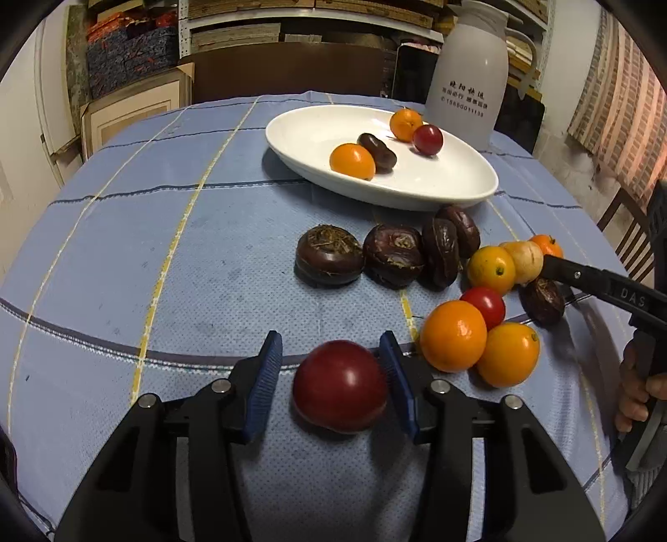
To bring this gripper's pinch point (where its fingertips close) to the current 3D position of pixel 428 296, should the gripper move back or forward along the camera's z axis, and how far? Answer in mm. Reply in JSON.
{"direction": "forward", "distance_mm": 25}

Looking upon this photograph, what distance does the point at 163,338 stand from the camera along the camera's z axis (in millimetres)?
121

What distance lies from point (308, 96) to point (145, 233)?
47.0 centimetres

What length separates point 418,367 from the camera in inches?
3.52

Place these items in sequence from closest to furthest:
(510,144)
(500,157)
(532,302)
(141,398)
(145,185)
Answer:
(141,398)
(532,302)
(145,185)
(500,157)
(510,144)

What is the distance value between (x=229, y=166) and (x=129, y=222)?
0.391 ft

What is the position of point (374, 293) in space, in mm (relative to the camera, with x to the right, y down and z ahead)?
(27, 11, 154)

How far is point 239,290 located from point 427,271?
0.123 meters

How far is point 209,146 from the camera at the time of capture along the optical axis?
277 millimetres

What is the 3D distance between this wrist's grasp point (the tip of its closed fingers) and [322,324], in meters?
0.011

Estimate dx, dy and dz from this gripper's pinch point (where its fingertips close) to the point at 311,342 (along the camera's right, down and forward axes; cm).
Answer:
(-0.9, 0.1, 0.0)

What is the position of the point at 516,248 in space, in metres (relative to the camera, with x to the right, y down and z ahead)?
(0.135, -0.019, 0.150)

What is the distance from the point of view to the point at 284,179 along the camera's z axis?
0.226 m

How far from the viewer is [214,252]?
0.540 ft

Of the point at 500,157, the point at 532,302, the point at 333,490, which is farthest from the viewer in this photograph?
the point at 500,157

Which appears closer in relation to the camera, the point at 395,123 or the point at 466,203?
the point at 466,203

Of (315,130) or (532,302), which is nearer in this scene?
(532,302)

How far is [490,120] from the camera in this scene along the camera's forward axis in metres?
0.323

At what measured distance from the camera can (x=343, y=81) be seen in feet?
2.886

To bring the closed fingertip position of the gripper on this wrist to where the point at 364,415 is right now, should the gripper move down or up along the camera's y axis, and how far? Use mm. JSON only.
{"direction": "down", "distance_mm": 18}

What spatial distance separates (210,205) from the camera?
0.643ft

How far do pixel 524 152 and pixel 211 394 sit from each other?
0.670 metres

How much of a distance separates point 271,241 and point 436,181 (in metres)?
0.188

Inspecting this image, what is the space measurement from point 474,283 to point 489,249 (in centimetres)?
2.5

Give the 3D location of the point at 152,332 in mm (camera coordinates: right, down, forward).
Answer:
(-104, 34, 121)

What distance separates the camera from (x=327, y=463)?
92mm

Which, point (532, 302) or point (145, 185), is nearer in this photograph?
point (532, 302)
